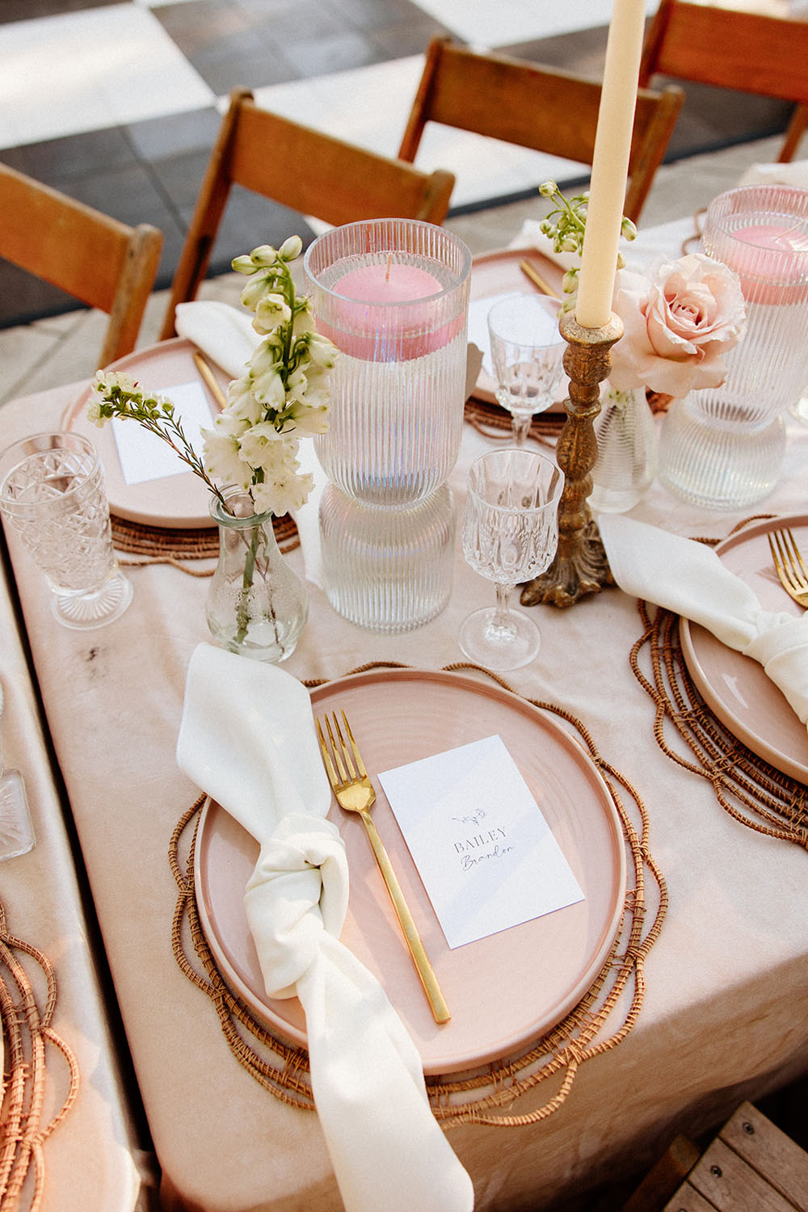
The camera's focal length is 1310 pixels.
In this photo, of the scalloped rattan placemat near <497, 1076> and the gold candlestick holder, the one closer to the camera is the scalloped rattan placemat.
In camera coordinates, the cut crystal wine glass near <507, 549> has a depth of 905 millimeters.
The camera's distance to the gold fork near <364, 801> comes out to 855 millimeters.
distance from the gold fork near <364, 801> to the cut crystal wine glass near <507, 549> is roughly 199 millimeters
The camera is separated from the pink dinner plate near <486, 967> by 787 millimeters.
